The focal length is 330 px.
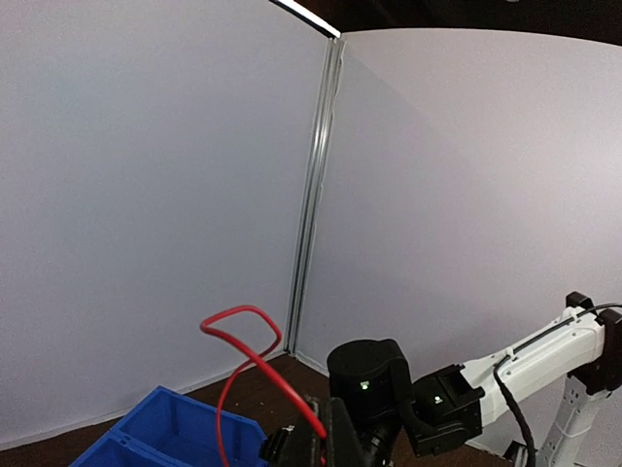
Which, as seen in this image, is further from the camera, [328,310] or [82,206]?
[328,310]

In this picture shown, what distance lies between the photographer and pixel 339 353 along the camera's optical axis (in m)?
0.288

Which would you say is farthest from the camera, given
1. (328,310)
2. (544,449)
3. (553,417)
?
(328,310)

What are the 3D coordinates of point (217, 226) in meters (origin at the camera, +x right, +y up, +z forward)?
(-0.226, 0.038, 0.703)

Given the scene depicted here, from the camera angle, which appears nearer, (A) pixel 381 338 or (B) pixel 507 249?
(B) pixel 507 249

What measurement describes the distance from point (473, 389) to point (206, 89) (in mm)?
670

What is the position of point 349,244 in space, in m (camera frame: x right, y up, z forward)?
(0.079, -0.003, 0.861)

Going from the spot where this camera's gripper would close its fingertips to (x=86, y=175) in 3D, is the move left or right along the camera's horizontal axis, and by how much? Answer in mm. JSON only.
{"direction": "left", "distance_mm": 396}

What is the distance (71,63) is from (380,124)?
69.0 cm

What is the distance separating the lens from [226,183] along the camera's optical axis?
2.284ft

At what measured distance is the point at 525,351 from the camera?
0.947 ft

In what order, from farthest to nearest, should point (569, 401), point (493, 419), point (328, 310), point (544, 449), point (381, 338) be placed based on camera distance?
point (328, 310) > point (381, 338) > point (544, 449) > point (569, 401) > point (493, 419)

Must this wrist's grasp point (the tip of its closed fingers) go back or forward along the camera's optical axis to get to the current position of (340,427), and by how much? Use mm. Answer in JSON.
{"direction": "back", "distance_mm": 19}

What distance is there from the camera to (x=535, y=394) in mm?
570

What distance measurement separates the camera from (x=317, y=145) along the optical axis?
0.877 metres

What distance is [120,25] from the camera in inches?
16.10

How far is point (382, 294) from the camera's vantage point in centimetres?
80.8

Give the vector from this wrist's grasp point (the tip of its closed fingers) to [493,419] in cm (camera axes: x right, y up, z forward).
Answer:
(17.6, -12.6, 17.6)

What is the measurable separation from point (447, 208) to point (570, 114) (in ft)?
1.155

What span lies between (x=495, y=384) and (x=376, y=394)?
12.5cm

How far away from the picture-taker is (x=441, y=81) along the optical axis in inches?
26.39

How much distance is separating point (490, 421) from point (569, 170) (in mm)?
529

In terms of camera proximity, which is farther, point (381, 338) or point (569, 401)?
point (381, 338)

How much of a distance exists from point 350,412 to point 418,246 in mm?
539

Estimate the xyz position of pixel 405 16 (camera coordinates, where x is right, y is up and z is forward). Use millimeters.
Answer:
(864, 2268, 2659)

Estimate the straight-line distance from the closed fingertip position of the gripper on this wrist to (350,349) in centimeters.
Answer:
20.4

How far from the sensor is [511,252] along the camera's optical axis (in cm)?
61.1
